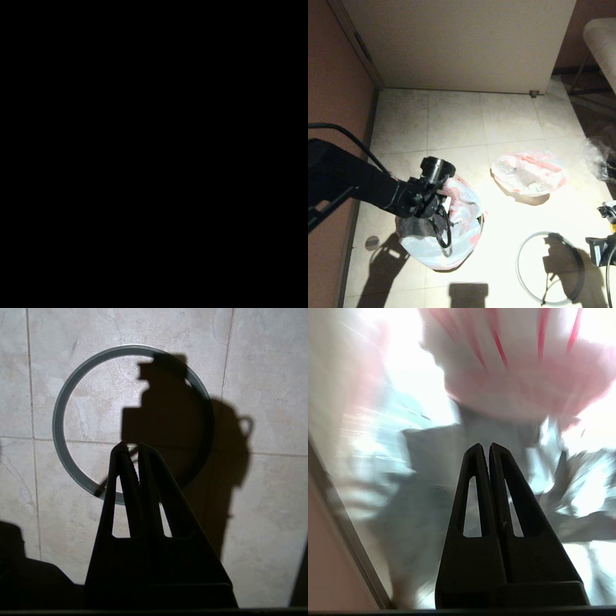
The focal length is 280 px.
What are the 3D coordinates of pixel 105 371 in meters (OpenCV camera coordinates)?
(-0.076, -0.141, 0.427)

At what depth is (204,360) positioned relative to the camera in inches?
16.76

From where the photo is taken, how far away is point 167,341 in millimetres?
417

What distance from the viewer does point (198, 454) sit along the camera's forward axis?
466 mm

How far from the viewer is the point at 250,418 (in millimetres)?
451

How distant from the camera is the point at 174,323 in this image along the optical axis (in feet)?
1.34

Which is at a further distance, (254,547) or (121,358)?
(254,547)

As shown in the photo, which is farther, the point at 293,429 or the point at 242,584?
the point at 242,584

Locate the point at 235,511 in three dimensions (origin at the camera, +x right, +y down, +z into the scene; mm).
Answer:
(137, 84, 495)

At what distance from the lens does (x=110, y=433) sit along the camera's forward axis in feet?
1.49

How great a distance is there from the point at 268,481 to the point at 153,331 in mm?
300

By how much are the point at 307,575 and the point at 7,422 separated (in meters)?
0.59

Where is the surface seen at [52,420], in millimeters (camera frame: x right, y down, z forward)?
(-163, -67, 430)

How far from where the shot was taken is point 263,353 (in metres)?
0.42

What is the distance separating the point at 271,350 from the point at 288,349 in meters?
0.02

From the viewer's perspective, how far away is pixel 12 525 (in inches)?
19.95

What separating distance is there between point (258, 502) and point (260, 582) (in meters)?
0.16

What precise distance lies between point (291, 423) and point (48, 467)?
40.1 cm

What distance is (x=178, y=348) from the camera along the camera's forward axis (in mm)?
420

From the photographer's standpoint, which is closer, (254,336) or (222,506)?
(254,336)

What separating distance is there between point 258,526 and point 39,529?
399 mm
